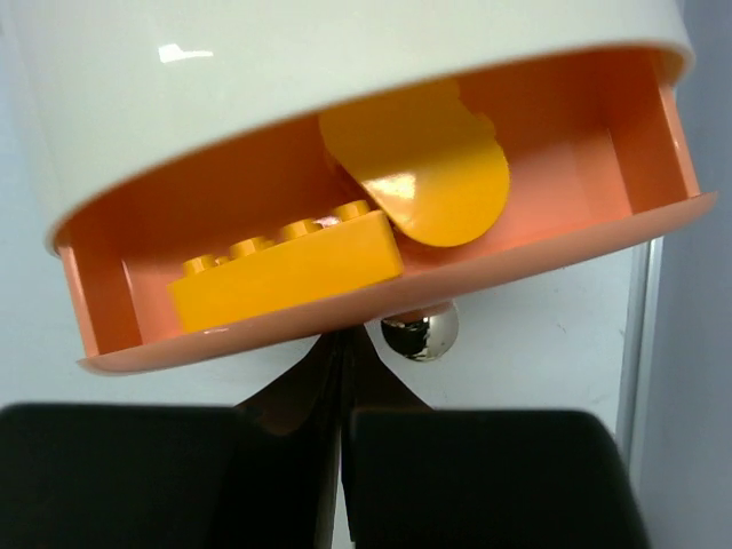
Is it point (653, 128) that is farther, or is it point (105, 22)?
point (653, 128)

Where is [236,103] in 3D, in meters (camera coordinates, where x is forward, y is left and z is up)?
(0.089, 0.026, 0.036)

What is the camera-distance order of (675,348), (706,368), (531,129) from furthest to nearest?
(675,348), (706,368), (531,129)

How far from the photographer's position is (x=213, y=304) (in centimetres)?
11.6

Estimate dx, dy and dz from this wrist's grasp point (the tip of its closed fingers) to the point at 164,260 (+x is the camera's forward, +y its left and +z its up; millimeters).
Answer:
(2, 62, 24)

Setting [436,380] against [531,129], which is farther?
[436,380]

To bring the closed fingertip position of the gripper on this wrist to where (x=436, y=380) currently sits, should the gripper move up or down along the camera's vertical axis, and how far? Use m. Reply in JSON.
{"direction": "down", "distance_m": 0.059}

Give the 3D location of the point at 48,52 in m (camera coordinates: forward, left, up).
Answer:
(0.100, 0.072, 0.052)

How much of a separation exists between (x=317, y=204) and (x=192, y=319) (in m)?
0.053

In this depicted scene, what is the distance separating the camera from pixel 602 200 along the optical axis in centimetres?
14.5

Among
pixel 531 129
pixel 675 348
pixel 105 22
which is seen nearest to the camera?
pixel 105 22

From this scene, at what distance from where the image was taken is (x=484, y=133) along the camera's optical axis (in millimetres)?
118

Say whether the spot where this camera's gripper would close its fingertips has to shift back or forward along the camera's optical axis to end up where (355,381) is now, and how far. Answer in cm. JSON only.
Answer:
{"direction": "back", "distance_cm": 5.6}

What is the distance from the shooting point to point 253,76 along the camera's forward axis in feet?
0.292

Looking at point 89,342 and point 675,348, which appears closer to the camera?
point 89,342

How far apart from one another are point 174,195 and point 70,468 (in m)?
0.129

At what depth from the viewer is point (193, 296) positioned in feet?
0.383

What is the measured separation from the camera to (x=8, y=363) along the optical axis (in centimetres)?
32.7

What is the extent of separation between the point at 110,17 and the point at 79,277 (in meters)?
0.071

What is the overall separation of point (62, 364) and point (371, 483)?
378 millimetres

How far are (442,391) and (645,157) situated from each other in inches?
9.55

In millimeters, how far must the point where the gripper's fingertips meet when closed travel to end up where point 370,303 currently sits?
46

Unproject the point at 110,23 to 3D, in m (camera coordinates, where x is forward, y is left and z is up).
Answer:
(0.092, 0.053, 0.054)

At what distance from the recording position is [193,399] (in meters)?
0.335

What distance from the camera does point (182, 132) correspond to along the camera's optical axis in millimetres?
92

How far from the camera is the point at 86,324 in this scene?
0.128 meters

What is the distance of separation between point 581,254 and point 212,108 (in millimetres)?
86
